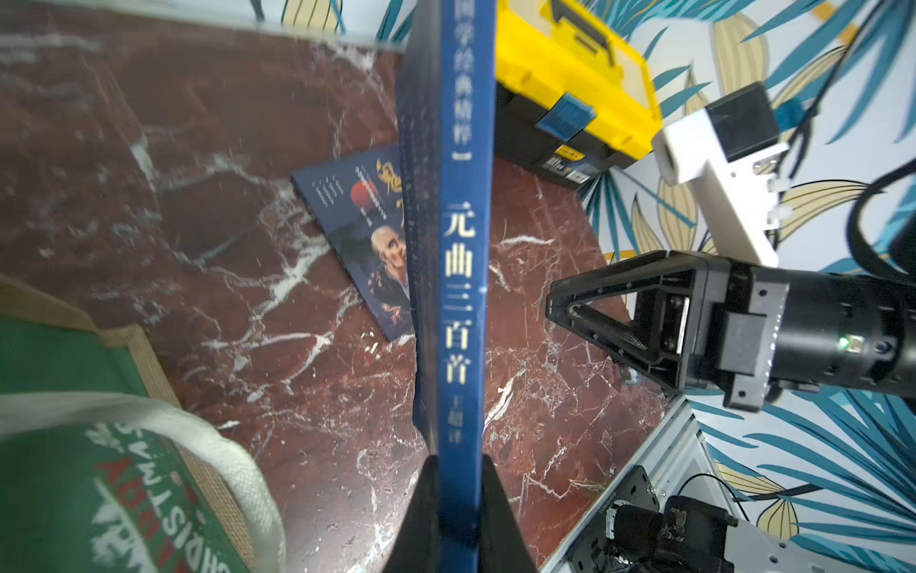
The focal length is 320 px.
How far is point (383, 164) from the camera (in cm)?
41.9
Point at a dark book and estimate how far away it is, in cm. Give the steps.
Position in the image: (348, 189)
Edge pixels: (343, 158), (392, 340)
Apparent size = √((392 − 343)² + (340 − 158)²) = 188 px
Actual size ≈ 21.5 cm
Distance = focal length × actual size / apparent size = 320 × 21.5 / 188 = 36.6 cm
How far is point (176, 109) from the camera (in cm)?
32.9
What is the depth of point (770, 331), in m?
0.143
